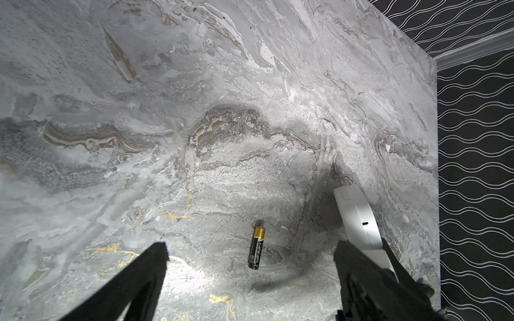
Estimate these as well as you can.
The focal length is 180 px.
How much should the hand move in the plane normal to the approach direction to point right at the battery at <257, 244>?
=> right 6 millimeters / down 122 millimeters
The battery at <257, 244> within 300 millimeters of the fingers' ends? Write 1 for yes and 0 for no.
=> 1
